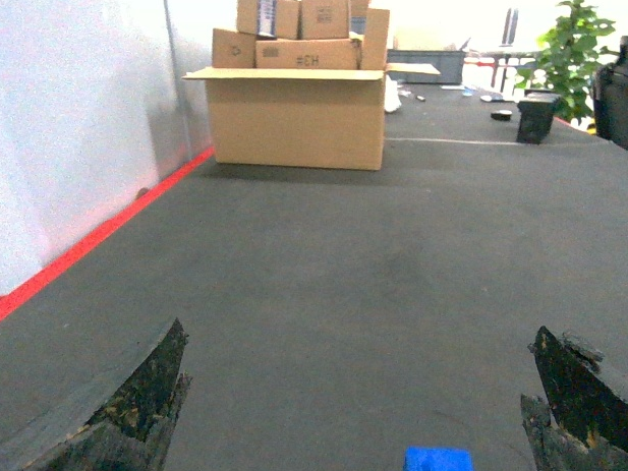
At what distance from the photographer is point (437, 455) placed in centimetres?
26.1

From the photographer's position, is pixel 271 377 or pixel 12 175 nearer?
pixel 271 377

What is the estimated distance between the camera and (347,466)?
351mm

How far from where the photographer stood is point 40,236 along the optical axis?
2.261 ft

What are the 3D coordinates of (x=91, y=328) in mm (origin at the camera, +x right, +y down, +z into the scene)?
(-288, 121, 538)

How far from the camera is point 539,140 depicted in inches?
52.71

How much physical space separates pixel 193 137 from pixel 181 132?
78 mm

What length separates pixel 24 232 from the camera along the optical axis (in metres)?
0.661

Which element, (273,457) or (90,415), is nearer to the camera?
(90,415)

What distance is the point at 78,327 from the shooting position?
0.541 meters

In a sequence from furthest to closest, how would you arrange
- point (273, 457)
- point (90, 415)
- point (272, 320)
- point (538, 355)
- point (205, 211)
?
point (205, 211) → point (272, 320) → point (273, 457) → point (538, 355) → point (90, 415)

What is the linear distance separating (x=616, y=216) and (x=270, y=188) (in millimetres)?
747

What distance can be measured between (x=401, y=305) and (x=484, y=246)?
9.72 inches

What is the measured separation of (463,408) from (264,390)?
8.07 inches

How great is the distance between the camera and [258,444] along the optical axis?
37.5 cm

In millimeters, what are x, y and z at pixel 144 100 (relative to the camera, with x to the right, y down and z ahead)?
(-391, -312, 969)

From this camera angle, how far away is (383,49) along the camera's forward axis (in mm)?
974

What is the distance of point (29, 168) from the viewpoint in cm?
66.7

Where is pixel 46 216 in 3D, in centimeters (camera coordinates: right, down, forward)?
(-44.6, -3.2, 70.0)

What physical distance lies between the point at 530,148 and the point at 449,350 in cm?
106.7

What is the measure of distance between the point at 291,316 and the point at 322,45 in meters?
0.740

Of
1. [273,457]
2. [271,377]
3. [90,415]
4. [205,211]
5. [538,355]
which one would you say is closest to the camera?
[90,415]

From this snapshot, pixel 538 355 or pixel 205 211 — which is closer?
pixel 538 355
